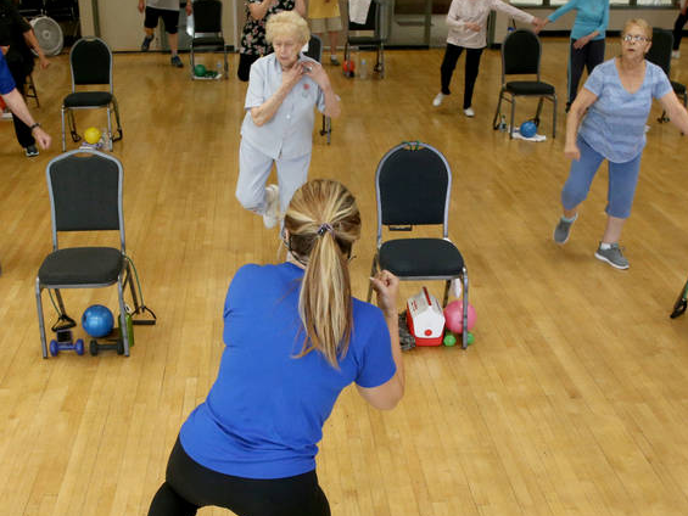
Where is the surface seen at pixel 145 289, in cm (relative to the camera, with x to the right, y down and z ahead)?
(-123, 19, 520)

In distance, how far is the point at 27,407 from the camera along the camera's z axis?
3.98 meters

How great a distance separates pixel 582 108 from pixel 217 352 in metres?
2.61

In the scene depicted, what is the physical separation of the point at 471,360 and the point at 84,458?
6.77 ft

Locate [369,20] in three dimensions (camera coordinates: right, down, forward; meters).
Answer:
(0.30, -2.98, 10.93)

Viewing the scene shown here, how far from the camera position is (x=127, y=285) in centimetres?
513

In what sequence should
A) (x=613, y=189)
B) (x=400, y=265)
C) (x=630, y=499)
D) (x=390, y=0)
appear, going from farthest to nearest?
1. (x=390, y=0)
2. (x=613, y=189)
3. (x=400, y=265)
4. (x=630, y=499)

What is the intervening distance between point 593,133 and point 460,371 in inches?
72.4

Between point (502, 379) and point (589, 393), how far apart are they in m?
0.42

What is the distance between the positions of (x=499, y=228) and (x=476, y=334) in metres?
1.66

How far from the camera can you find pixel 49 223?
6.19 metres

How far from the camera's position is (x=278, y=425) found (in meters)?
2.03

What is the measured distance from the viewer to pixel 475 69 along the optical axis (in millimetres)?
8986

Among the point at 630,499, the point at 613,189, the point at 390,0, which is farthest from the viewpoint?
the point at 390,0

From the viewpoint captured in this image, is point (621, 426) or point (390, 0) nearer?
point (621, 426)

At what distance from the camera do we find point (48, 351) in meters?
4.42

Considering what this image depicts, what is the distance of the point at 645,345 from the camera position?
4746 millimetres

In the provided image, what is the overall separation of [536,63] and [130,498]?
665 cm

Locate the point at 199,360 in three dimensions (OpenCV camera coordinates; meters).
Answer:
(-0.77, 0.55, 4.44)

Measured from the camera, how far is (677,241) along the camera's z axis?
20.1 ft

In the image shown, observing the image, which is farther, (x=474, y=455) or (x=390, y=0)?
(x=390, y=0)

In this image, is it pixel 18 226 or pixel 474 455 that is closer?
pixel 474 455

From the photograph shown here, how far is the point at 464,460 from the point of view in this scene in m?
3.73
